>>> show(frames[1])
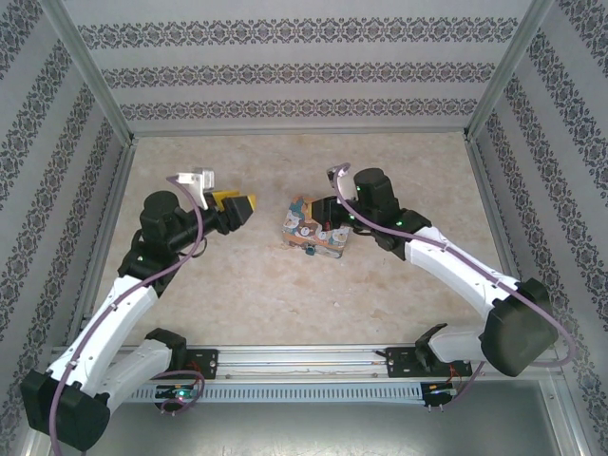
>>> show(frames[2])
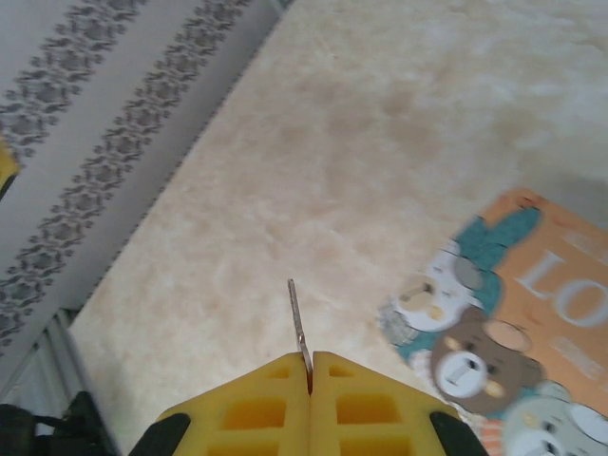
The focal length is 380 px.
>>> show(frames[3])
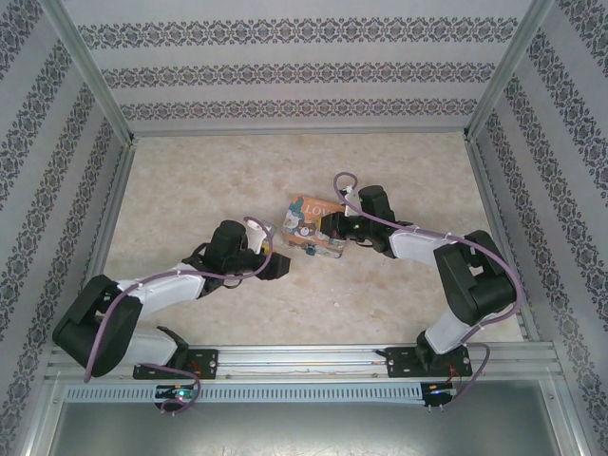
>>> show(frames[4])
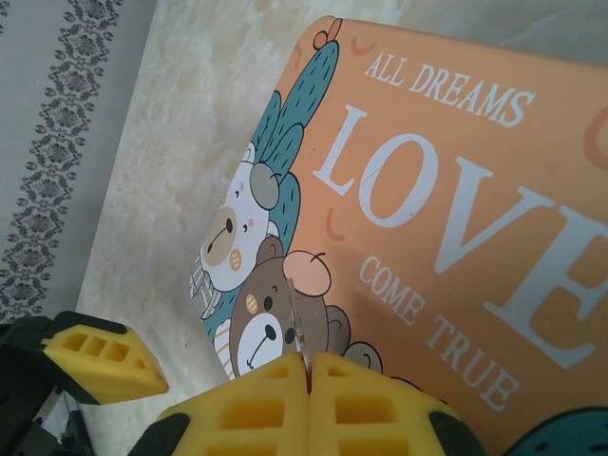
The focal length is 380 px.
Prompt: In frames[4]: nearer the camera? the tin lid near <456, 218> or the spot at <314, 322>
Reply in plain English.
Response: Closer: the tin lid near <456, 218>

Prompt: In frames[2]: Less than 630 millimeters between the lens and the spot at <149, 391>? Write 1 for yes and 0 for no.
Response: 1

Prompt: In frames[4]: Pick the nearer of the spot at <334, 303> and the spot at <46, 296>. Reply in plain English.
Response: That's the spot at <334, 303>.

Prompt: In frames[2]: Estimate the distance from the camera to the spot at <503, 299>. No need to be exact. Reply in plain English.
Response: Roughly 210 millimeters from the viewpoint.

